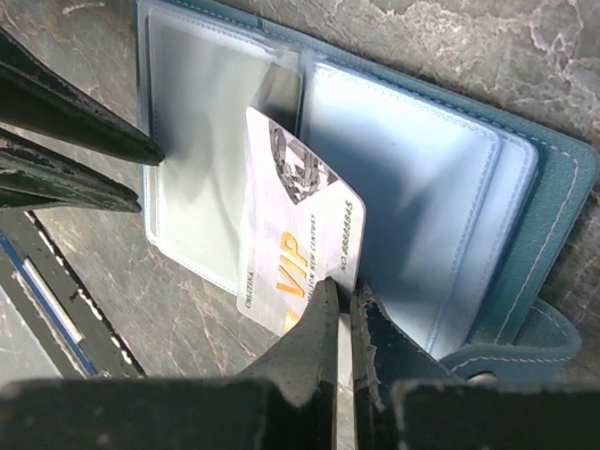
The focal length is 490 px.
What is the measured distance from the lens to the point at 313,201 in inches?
5.46

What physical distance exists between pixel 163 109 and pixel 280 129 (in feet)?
0.19

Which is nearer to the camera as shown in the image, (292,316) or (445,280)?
(445,280)

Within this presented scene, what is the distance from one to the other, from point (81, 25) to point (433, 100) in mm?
166

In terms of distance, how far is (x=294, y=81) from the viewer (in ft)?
0.46

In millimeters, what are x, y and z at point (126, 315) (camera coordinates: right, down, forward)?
(-96, 51, 287)

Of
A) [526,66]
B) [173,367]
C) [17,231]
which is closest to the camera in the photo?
[526,66]

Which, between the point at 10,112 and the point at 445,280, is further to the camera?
the point at 10,112

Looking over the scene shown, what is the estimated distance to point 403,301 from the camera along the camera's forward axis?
0.14 metres

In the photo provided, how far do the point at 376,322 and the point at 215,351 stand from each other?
14.7cm

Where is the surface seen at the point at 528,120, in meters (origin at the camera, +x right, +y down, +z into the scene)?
(0.052, -0.024, 0.107)

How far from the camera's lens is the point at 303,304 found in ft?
0.54

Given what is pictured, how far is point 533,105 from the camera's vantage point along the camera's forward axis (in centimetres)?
10.5

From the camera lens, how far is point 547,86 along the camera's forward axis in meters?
0.10

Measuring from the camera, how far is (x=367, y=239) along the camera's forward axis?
0.457 ft

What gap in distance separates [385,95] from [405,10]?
21 millimetres

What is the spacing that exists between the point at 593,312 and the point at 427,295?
4.1 cm

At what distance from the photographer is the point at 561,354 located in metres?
0.11

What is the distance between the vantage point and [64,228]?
0.987ft

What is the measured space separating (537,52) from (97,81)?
18.4cm

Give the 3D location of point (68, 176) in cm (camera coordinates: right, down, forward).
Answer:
(-7.0, -1.5, 15.9)

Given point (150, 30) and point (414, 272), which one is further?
point (150, 30)

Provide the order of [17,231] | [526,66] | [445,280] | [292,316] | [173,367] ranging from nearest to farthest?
[526,66] → [445,280] → [292,316] → [173,367] → [17,231]
